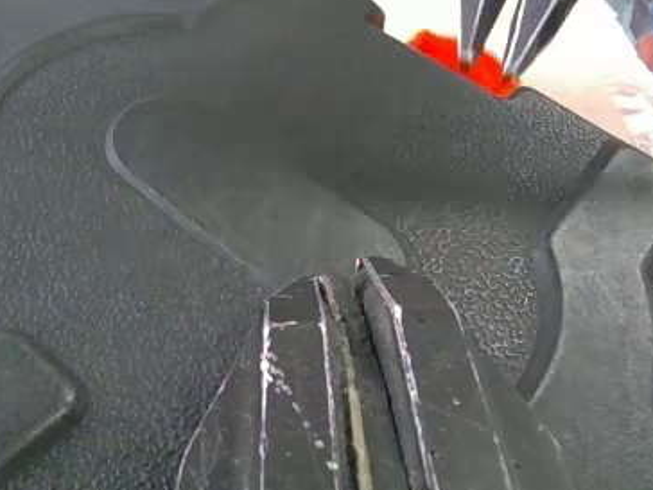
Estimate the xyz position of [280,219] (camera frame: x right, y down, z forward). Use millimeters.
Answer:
(-8, -4, 124)

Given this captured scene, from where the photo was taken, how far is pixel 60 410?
9.2cm

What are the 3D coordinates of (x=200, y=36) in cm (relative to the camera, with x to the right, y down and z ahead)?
(-2.7, -4.5, 15.2)

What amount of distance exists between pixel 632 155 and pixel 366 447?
0.360 ft

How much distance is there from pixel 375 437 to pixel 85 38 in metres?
0.11

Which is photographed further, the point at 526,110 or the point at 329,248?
the point at 526,110

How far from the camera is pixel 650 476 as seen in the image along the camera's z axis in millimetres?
101

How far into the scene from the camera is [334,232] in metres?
0.12

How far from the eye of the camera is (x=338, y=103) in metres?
0.15

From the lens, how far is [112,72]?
0.456 feet

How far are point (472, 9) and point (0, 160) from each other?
0.11m

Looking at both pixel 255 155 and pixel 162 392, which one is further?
pixel 255 155

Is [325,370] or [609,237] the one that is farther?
[609,237]

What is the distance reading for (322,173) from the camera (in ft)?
0.44

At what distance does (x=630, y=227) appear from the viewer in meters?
0.14

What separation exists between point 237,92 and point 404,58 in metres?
0.04

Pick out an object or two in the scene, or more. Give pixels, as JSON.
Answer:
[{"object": "latch", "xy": [447, 52]}]

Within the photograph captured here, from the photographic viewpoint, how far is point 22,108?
12.8cm
